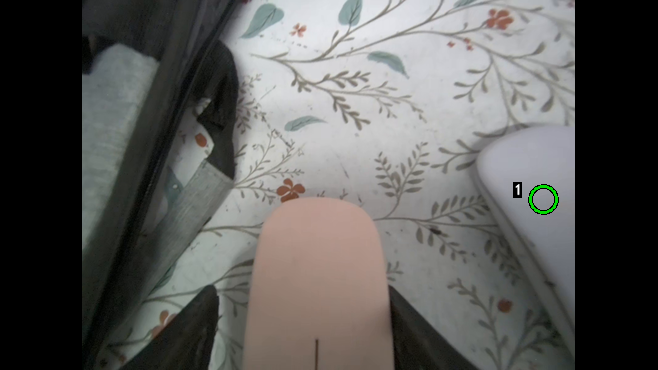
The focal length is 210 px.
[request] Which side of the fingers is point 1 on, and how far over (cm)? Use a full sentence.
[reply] The sideways correction needed to align the end effector with point 1 is 10.9 centimetres right.
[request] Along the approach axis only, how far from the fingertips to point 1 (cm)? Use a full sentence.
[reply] Projected onto the approach axis, the distance from the fingertips to point 1 comes to 1.8 centimetres.
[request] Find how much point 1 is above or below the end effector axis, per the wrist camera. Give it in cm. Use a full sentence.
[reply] From the hand camera's perspective, point 1 is offset from the gripper centerline by 4.0 centimetres up.
